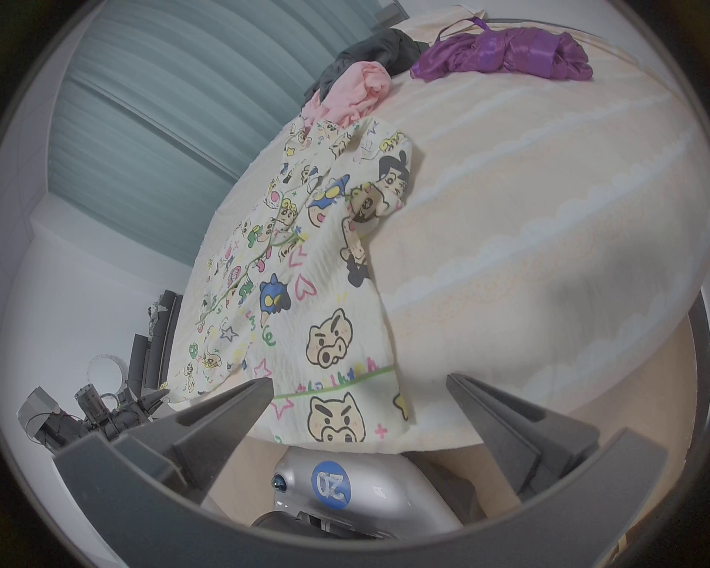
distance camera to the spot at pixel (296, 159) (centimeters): 34
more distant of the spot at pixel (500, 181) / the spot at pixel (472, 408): spot at pixel (500, 181)
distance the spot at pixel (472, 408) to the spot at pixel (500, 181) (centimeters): 14
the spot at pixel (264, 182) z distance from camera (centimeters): 51
